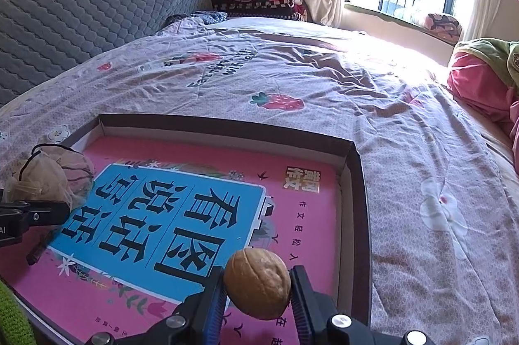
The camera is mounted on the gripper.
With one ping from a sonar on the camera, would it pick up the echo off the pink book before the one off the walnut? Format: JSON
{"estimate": "no"}

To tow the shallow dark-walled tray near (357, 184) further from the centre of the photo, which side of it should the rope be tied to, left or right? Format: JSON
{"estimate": "right"}

